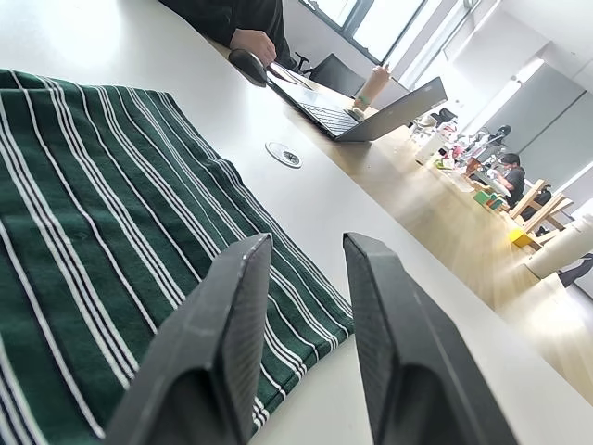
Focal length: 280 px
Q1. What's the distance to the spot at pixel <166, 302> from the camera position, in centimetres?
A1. 16.1 centimetres

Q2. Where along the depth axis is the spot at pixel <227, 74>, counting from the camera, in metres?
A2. 0.553 metres

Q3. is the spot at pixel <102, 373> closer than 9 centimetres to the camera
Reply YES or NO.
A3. NO

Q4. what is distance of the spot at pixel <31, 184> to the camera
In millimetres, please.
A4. 164 millimetres

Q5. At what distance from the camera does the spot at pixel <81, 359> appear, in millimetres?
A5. 124 millimetres

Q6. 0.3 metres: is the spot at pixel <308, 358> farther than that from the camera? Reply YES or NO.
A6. NO

